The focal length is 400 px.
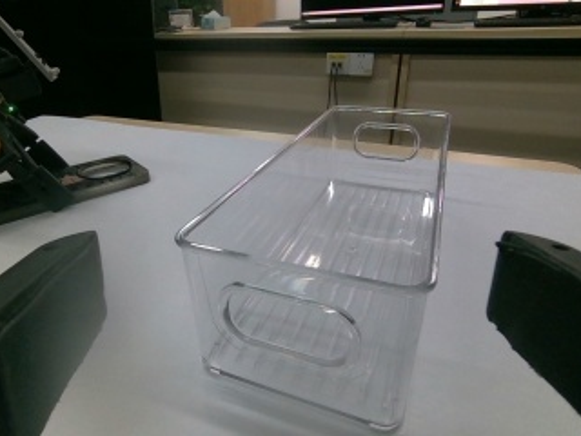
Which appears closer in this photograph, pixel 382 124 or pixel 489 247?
pixel 489 247

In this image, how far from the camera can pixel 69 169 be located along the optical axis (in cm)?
40.0

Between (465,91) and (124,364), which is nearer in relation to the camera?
(124,364)

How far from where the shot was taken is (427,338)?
8.47 inches

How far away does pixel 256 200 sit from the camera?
226mm

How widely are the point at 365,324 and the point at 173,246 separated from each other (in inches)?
7.38

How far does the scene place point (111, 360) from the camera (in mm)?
195

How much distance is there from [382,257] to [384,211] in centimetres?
6.7

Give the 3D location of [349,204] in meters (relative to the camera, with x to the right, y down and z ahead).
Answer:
(0.050, -0.012, 0.347)

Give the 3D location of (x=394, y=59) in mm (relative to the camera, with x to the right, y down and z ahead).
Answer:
(370, -568, 1438)

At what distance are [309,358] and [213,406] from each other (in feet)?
0.171

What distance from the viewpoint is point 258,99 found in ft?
5.467

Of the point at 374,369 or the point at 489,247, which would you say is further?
the point at 489,247

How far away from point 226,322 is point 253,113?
1628mm

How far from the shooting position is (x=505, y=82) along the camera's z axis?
54.06 inches

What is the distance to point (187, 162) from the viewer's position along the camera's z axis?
0.449 m

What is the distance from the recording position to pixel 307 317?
0.577 feet
